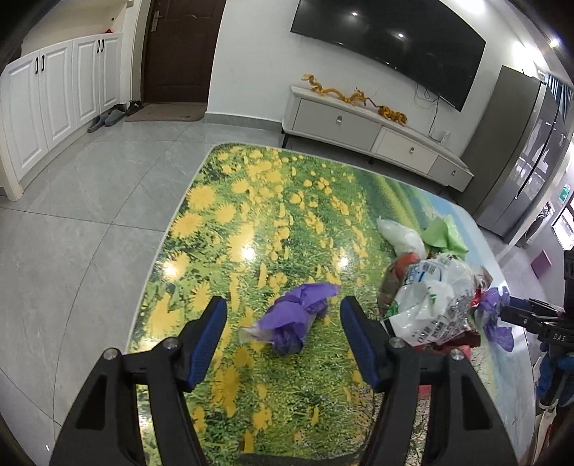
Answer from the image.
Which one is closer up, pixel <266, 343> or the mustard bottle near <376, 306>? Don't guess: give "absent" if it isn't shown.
absent

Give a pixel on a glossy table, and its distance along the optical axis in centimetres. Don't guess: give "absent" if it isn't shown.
<250, 214>, 22.2 cm

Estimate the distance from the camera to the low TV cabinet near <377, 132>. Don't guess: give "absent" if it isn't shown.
Roughly 128.8 cm.

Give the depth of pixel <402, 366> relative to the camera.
Roughly 6.0 cm.

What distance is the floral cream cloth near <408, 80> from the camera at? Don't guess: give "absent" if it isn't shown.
absent

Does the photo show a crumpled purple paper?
Yep.

